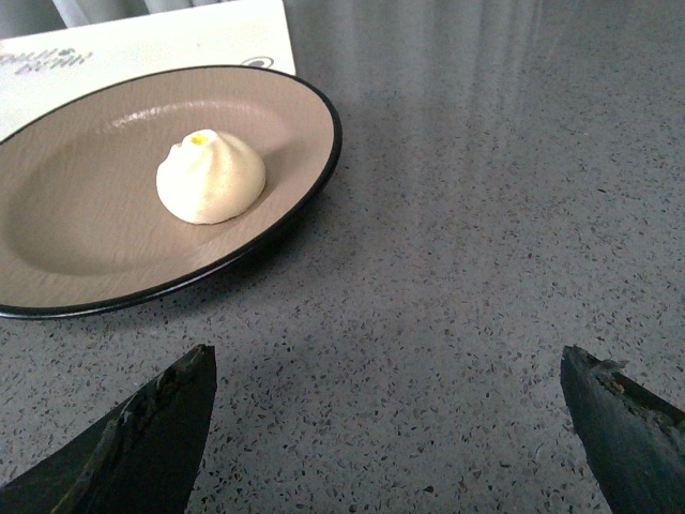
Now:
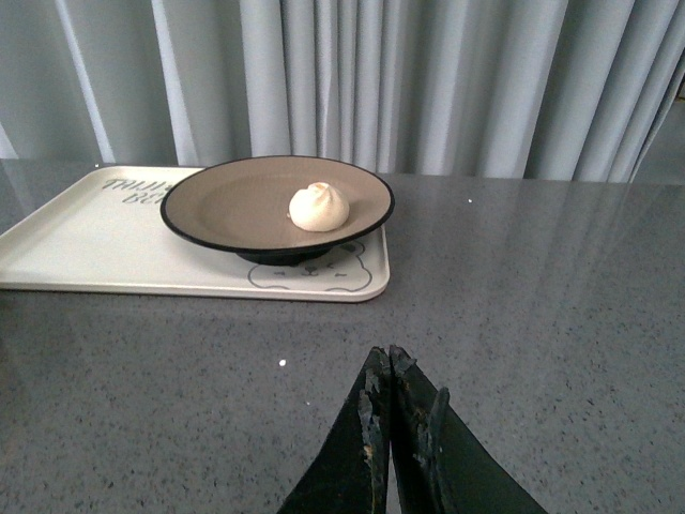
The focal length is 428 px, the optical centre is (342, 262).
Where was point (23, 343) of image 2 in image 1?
out of view
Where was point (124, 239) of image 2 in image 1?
[26, 104]
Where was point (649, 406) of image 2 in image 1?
[537, 124]
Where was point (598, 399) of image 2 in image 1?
[493, 129]
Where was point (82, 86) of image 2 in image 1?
out of view
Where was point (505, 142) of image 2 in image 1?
out of view
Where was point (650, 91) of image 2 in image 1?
out of view
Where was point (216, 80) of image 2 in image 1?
out of view
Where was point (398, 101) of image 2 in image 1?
out of view
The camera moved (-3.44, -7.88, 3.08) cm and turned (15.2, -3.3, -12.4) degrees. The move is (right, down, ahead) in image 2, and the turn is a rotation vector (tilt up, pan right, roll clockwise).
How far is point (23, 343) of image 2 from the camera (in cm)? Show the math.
Same point in image 1: out of view, so can't triangulate
Estimated depth ≈ 31.6 cm
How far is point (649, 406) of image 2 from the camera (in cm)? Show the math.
Same point in image 1: (537, 124)
Lens distortion: small
Corrected for the turn = (537, 124) rotated by (-15.2, 3.3, 12.4) degrees = (573, 286)
Shift in y = 286 − 406 = -120 px
Pixels from centre = 286 − 262 = 24 px
Depth = (focal length × move down − pixels from centre × move ahead) ÷ shift = (428 × (-7.88) − 24 × 3.08) ÷ (-120) = (-3372.64 − 73.92) ÷ (-120) = -3446.56 ÷ (-120) = 28.7 cm
